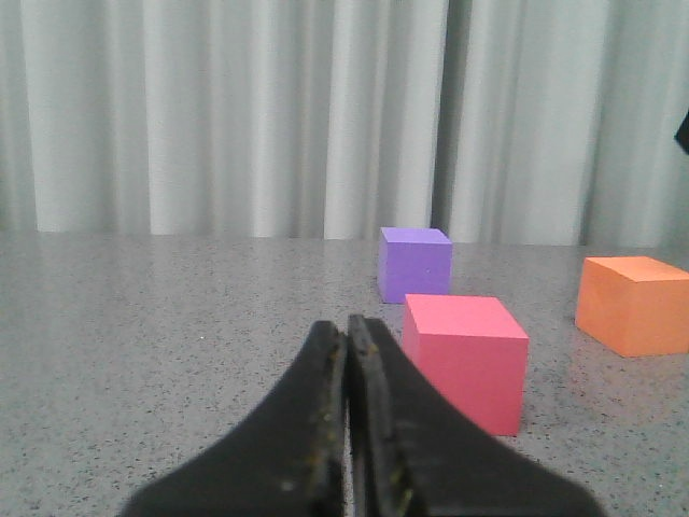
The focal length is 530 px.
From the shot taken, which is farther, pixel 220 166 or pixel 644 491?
pixel 220 166

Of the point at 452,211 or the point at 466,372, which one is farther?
the point at 452,211

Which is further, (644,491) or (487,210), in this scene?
(487,210)

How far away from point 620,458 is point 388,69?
1.735 ft

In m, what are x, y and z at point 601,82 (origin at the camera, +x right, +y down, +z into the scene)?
(0.331, -0.197, 0.689)

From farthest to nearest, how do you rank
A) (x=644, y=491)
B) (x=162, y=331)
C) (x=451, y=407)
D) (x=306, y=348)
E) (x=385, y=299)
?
(x=385, y=299), (x=162, y=331), (x=644, y=491), (x=306, y=348), (x=451, y=407)

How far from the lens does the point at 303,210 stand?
2.394 ft

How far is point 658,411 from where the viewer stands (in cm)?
32.8

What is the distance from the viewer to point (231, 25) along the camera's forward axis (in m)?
0.661

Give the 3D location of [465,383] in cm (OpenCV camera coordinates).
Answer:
(6.6, 8.2, 29.0)

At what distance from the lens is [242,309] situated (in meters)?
0.458

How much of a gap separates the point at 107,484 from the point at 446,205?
0.572m

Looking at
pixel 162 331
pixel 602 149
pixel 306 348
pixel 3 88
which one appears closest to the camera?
pixel 306 348

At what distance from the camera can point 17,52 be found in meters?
0.643

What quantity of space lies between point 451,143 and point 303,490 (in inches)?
27.33

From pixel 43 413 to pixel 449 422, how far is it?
0.989 feet

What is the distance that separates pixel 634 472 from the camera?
271 millimetres

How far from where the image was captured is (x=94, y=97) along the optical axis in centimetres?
67.2

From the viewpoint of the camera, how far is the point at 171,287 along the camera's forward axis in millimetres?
507

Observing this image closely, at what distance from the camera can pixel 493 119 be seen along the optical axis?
708 mm

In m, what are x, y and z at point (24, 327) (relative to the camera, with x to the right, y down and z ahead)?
(-0.246, 0.071, 0.407)

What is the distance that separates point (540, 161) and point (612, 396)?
45.0 cm

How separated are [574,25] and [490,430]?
0.578 metres
